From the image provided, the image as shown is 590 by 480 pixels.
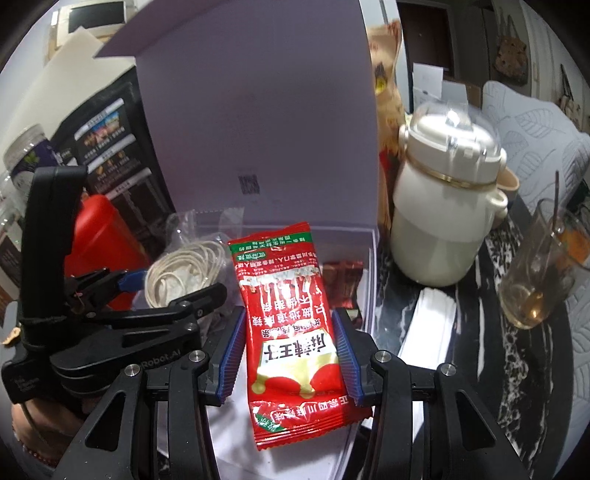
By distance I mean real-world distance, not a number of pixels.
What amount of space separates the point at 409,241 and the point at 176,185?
9.50 inches

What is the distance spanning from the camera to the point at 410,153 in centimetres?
14.0

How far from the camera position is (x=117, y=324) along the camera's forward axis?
96 mm

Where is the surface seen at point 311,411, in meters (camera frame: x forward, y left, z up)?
(0.085, -0.010, -0.073)

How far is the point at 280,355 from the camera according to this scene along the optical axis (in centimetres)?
10.2

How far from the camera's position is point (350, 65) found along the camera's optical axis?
0.366 feet

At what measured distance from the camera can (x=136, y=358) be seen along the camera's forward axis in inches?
3.01

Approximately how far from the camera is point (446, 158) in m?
0.111

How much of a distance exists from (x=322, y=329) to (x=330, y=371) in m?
0.022

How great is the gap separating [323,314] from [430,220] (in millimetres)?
107

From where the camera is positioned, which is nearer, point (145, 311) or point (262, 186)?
point (145, 311)

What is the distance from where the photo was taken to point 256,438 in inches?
2.98

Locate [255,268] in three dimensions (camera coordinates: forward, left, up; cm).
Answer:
(13.2, 2.0, -1.0)

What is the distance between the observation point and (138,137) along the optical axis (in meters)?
0.198

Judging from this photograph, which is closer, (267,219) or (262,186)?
(262,186)

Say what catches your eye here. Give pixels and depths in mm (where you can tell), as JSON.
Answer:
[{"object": "cream jug", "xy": [443, 207], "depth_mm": 131}, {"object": "red sachet", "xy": [291, 325], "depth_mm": 110}, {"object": "open lilac box", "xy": [371, 266]}, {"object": "glass cup", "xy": [542, 273]}]

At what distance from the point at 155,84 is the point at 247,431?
327 millimetres

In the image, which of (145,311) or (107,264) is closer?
(145,311)
